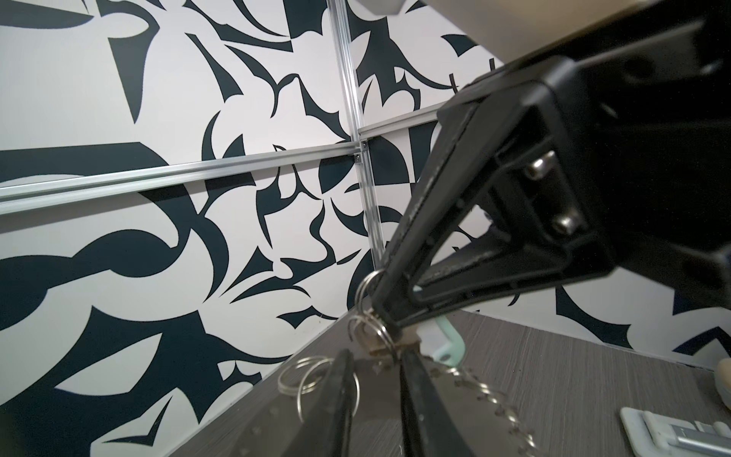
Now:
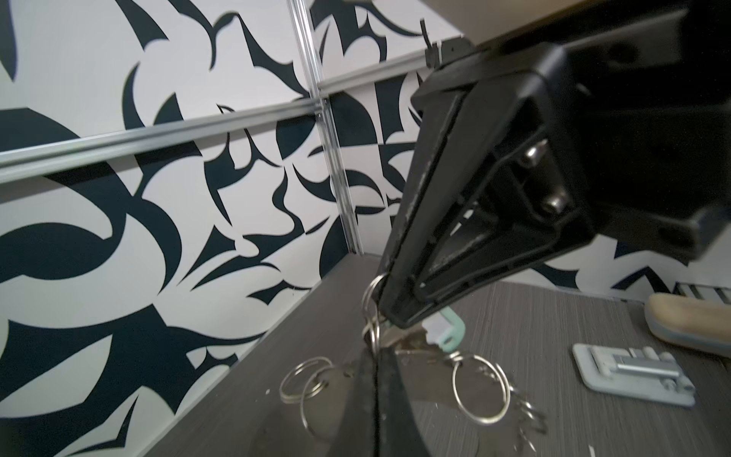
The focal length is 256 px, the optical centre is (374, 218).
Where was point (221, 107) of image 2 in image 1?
[275, 147]
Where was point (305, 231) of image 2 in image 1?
[336, 261]
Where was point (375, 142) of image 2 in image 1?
[407, 181]
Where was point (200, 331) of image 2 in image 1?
[232, 344]
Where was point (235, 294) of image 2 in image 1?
[267, 313]
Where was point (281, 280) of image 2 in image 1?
[310, 306]
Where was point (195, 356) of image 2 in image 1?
[225, 368]
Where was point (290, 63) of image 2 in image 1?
[336, 112]
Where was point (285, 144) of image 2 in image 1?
[325, 180]
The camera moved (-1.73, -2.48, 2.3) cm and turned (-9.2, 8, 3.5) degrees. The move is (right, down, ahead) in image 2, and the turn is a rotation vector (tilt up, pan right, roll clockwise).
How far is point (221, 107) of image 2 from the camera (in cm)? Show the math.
Same point in image 1: (275, 147)
Lens distortion: small
Corrected for the turn = (275, 147) rotated by (9.2, -8, -3.5) degrees = (217, 102)
Shift in y = 102 − 107 = -5 px, too small to triangulate
Estimated depth ≈ 49.3 cm
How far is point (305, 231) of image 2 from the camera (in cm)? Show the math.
Same point in image 1: (336, 261)
Lens distortion: small
Corrected for the turn = (336, 261) rotated by (9.2, -8, -3.5) degrees = (301, 223)
Shift in y = 223 − 231 = -8 px, too small to triangulate
Estimated depth ≈ 69.3 cm
